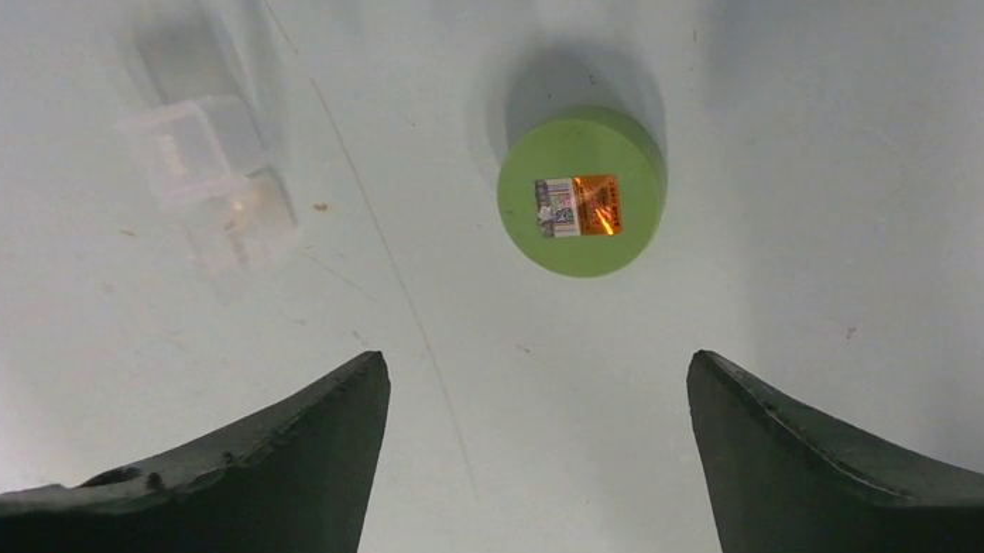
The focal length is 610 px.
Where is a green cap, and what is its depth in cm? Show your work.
Pixel: (583, 193)
Opposite edges: (523, 252), (644, 131)
Apparent size = sqrt((644 - 523)^2 + (252 - 131)^2) = 171 px
Real size: about 5.1 cm
Depth = focal length * real size / apparent size = 610 * 5.1 / 171 = 18.2 cm
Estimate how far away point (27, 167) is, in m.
0.254
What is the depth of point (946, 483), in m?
0.071
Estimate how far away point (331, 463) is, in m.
0.108
